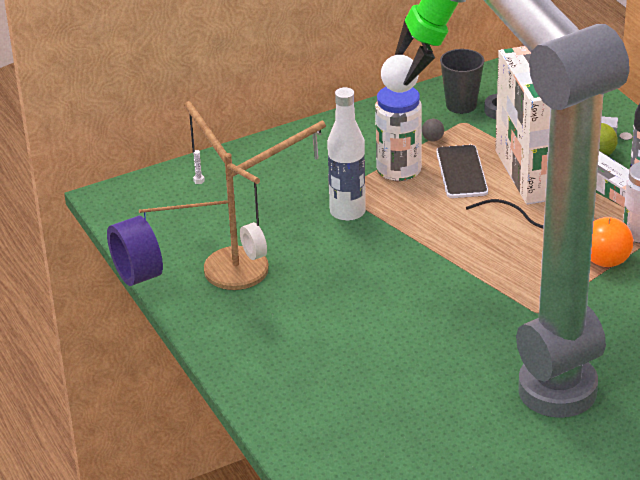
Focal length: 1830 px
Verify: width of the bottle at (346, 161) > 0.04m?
Yes.
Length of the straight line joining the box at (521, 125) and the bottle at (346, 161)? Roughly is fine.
Approx. 0.3m.
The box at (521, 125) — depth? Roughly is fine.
Approx. 3.0m.
